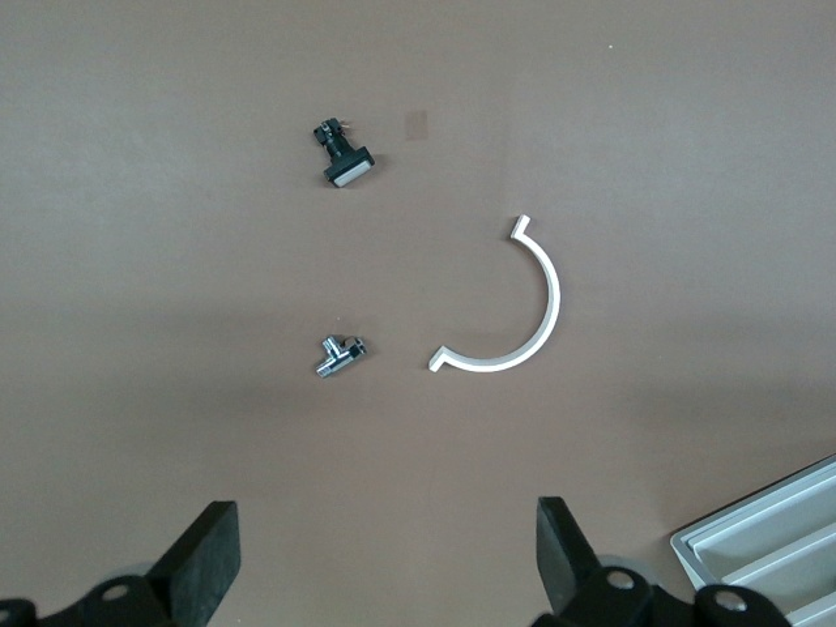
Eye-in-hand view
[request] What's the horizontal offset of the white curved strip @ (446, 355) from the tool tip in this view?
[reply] 3.6 cm to the right
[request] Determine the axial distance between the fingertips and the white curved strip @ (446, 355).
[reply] 39.7 cm
